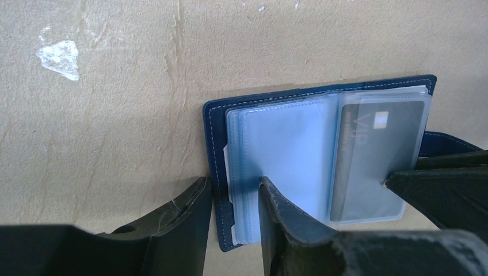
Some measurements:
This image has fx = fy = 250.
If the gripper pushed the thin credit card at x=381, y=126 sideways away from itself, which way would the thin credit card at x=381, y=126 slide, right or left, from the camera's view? Right
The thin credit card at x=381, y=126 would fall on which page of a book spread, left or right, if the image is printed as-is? Right
